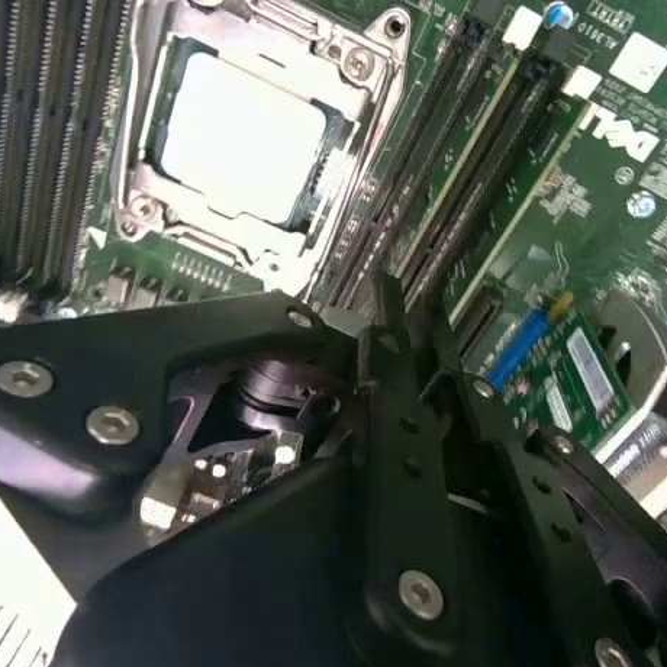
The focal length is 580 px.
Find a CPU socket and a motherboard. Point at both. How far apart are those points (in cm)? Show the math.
CPU socket: at (263, 109), depth: about 16.8 cm
Motherboard: at (603, 167), depth: about 17.7 cm
Offset across the image: about 10.5 cm
Depth offset = 17.7 - 16.8 = 0.9 cm
Straight-line distance = sqrt(offset across the image^2 + depth offset^2) = sqrt(10.5^2 + 0.9^2) = 10.5 cm
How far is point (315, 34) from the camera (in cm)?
15.9
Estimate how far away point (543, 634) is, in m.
0.071
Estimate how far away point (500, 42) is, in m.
0.149
